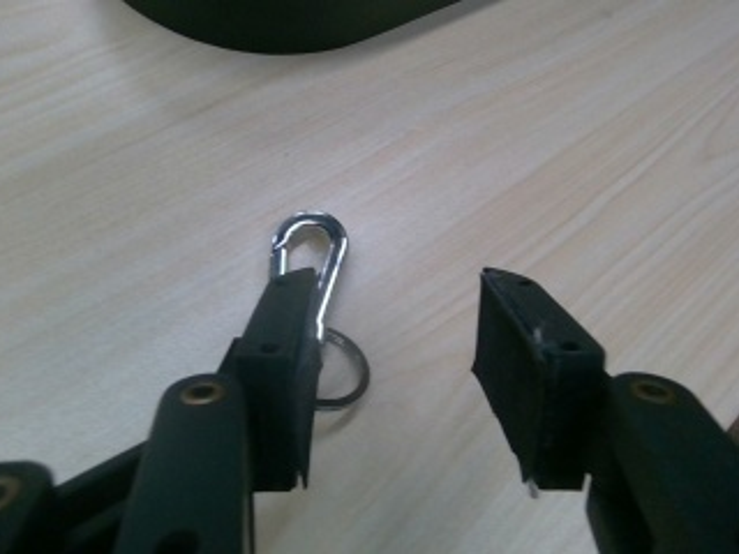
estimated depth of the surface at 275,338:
78 millimetres
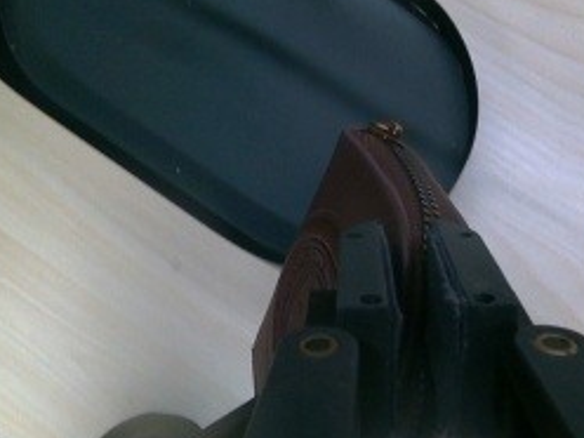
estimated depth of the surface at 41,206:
319 millimetres
